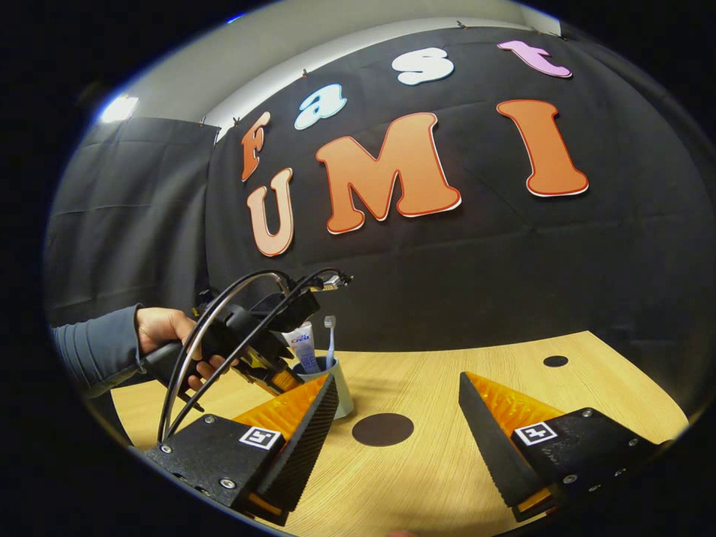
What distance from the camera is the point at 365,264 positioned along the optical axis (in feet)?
1.899

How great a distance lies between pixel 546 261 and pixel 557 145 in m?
0.295

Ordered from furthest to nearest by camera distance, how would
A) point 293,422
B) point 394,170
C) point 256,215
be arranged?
point 256,215 > point 394,170 > point 293,422

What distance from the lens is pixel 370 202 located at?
54.1 centimetres

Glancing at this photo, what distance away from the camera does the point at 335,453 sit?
0.699ft

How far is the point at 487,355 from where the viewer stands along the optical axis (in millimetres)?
421

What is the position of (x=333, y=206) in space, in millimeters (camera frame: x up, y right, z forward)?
(179, -65, 594)

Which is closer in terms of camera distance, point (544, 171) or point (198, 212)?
point (544, 171)

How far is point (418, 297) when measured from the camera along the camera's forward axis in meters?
0.527

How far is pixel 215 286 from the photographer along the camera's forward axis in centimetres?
87.4

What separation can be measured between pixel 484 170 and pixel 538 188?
0.120 m

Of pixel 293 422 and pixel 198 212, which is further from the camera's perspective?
pixel 198 212

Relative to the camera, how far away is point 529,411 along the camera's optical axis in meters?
0.072

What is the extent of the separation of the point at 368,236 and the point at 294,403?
48.7 cm

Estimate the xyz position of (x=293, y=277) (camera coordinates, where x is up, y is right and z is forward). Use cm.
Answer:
(-2.8, -19.8, 71.5)

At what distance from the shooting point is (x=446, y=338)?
51.0 centimetres

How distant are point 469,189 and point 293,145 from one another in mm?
568
